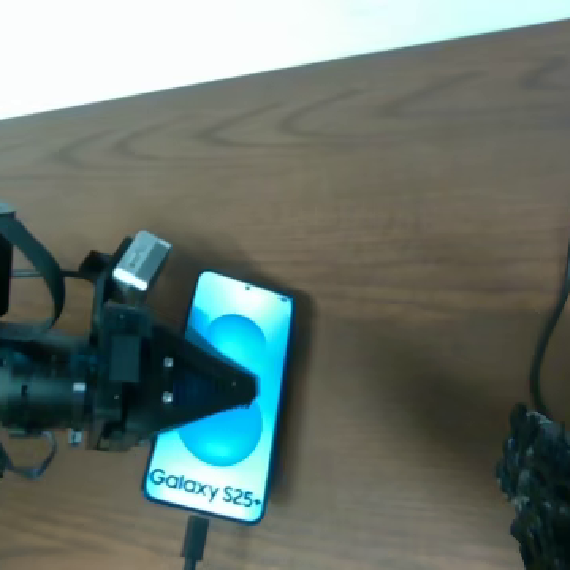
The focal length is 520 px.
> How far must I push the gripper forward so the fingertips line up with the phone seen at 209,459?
6.5 inches
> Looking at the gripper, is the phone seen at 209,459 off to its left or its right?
left
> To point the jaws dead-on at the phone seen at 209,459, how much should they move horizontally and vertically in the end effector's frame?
0.5 inches left; 6.0 inches down
